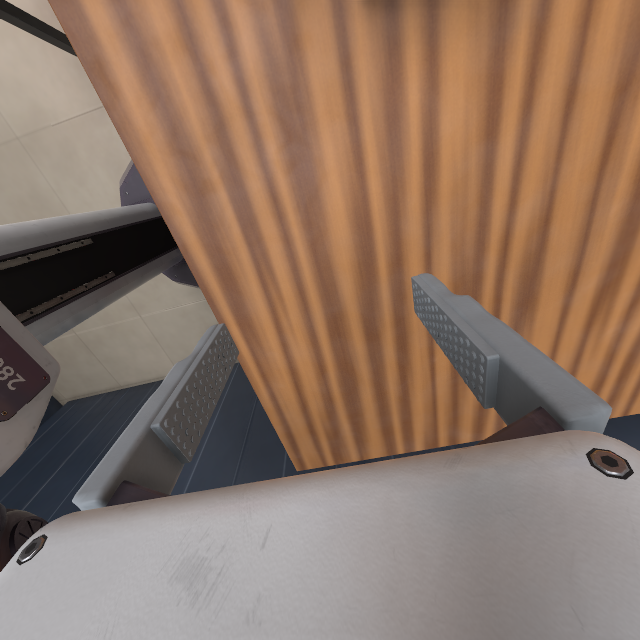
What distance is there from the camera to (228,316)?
0.341m

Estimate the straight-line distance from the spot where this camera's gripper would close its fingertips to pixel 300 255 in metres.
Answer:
0.175

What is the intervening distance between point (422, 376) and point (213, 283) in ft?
1.065

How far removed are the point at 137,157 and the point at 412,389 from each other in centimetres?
44.9

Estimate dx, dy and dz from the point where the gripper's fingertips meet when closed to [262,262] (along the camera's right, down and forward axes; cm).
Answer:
(-6.7, -6.7, 16.0)

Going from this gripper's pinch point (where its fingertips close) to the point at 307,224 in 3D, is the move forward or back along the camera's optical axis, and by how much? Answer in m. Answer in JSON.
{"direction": "forward", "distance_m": 0.140}

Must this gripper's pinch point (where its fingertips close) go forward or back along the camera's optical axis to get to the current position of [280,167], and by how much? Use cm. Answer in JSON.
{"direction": "forward", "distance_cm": 11.4}

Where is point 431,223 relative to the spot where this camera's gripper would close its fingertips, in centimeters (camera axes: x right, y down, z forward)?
(12.4, -10.6, 14.1)

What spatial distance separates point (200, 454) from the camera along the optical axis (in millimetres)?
1015

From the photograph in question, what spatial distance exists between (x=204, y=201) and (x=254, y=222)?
0.055 m

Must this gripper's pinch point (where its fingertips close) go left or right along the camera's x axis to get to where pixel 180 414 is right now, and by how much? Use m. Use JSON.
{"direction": "left", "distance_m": 0.052}

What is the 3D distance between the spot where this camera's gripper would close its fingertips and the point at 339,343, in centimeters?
22.2

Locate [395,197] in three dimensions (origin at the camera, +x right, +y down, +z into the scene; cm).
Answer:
(8.0, -13.0, 27.4)

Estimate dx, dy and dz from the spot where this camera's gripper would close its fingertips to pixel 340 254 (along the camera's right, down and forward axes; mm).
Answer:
(25, -75, 157)

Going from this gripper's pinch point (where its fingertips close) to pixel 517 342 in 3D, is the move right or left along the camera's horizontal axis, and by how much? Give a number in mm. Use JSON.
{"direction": "right", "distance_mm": 58}

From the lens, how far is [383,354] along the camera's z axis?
374 mm

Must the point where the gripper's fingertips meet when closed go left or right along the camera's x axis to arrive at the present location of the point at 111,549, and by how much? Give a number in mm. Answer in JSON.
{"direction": "left", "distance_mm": 34}

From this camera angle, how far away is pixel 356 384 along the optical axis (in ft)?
1.316

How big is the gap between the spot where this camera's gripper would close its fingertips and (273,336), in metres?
0.222

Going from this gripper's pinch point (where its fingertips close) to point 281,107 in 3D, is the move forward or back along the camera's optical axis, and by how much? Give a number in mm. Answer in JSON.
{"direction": "forward", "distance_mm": 91}
